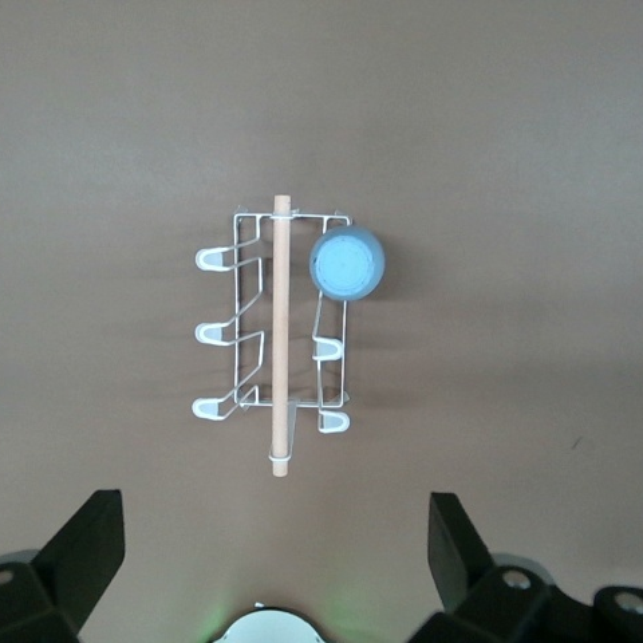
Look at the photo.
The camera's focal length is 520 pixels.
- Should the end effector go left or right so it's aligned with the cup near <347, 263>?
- Right.
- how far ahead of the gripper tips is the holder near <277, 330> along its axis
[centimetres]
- About 29cm.
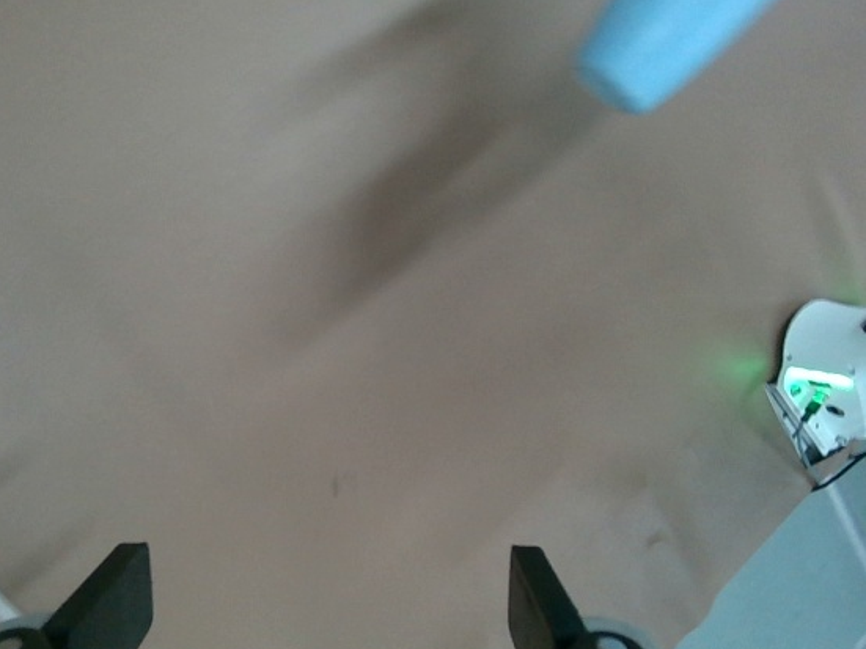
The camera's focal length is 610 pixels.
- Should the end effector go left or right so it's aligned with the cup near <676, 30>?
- Right.
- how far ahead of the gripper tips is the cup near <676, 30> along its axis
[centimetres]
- About 22cm.
